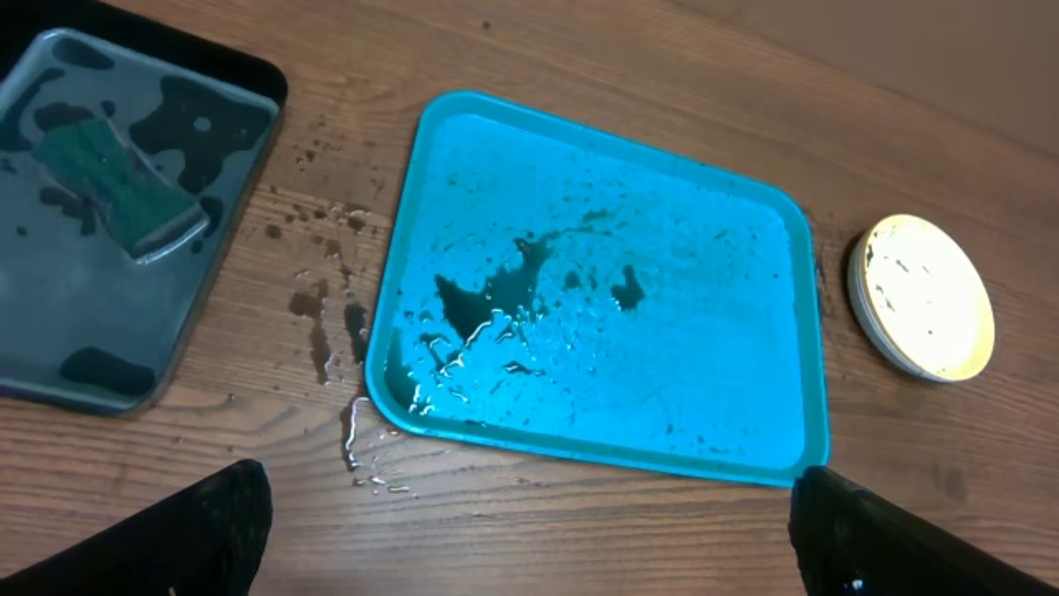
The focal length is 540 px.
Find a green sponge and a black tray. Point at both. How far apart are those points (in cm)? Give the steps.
Green sponge: pixel (121, 173), depth ≈ 37.1 cm
Black tray: pixel (50, 355), depth ≈ 33.0 cm
Offset across the image ≈ 12.3 cm
Depth offset = 37.1 - 33.0 = 4.1 cm
Distance = √(offset across the image² + depth offset²) = √(12.3² + 4.1²) = 13.0 cm
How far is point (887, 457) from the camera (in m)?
0.520
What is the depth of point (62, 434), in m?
0.324
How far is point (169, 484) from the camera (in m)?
0.333
